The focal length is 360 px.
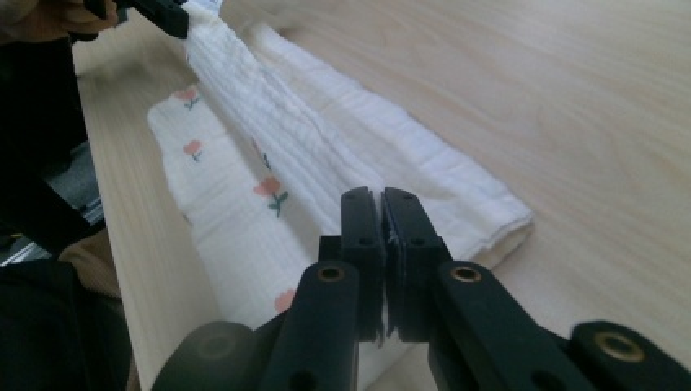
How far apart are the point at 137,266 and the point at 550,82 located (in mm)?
267

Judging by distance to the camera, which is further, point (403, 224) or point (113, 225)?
point (113, 225)

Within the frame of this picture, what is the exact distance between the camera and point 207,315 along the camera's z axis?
0.181 meters

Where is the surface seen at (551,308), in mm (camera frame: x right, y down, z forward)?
(82, 45, 140)

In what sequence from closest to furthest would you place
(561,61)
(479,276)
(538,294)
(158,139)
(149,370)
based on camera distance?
(479,276) < (538,294) < (149,370) < (561,61) < (158,139)

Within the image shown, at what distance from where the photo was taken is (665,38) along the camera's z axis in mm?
198

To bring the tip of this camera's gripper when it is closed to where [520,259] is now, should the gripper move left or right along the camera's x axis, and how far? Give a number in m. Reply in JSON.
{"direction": "right", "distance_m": 0.067}

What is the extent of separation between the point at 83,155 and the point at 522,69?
1.901m

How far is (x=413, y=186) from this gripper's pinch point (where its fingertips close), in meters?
0.074

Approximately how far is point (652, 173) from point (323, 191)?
0.490 ft

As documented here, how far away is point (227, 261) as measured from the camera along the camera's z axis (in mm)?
196

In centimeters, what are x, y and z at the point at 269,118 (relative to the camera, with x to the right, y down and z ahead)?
(-4.3, -4.4, 20.3)

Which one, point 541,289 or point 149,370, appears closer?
point 541,289

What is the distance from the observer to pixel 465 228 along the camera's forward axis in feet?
0.497

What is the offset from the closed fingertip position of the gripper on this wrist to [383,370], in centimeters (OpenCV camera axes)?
(0.7, 6.5, 3.2)

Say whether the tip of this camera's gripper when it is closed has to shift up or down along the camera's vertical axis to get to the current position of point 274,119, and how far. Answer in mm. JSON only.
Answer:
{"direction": "up", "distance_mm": 49}

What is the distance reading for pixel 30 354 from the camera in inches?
9.43

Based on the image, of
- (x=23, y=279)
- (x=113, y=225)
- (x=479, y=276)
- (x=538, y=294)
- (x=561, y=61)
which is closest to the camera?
(x=479, y=276)

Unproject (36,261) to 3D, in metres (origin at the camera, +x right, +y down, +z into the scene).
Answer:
(-0.302, 0.065, 0.345)

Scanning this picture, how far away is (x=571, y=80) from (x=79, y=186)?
1780 mm

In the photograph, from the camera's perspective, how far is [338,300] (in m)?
0.061

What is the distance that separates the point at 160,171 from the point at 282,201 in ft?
0.373

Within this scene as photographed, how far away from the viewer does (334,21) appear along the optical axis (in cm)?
30.3

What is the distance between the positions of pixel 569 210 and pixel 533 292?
0.043 metres

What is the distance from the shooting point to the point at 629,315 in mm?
132

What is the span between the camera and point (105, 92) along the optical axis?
1.181ft
